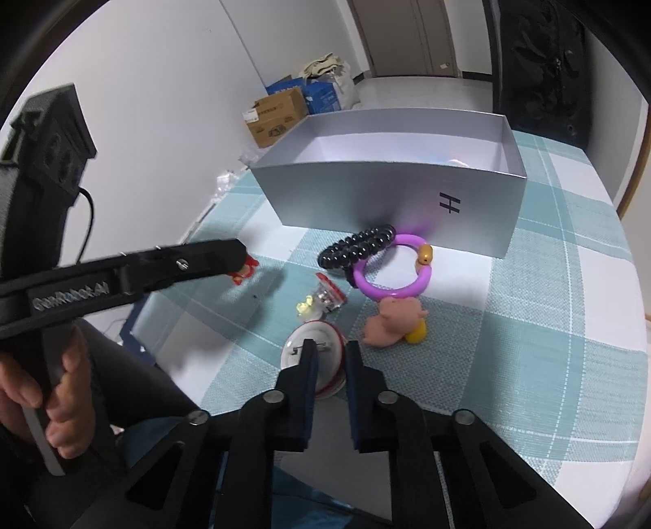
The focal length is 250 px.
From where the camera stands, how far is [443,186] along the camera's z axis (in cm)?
11.6

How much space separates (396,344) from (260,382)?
0.083m

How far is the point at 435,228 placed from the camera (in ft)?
0.471

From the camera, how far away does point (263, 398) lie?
74 millimetres

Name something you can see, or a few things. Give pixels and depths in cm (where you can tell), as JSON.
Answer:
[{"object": "pink pig charm", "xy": [393, 320], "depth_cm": 11.8}, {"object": "purple ring", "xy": [393, 271]}, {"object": "black bead bracelet", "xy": [358, 242]}, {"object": "white round badge", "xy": [322, 350]}]

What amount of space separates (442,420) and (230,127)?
4.209ft

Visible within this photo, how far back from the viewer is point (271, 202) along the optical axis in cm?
19.3

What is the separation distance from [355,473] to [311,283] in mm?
121

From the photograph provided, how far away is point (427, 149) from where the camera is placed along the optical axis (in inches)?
7.33

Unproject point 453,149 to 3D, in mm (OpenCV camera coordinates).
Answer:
(104, -113, 173)

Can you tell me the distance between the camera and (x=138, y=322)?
20.9 cm

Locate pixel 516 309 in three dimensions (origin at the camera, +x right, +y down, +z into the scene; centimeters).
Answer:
(10.6, 1.5, 11.5)

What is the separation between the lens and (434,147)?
181 mm

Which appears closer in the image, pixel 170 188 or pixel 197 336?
pixel 197 336

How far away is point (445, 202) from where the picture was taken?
12.4 centimetres

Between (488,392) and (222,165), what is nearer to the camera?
(488,392)

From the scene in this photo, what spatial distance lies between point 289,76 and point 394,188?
1.567 m
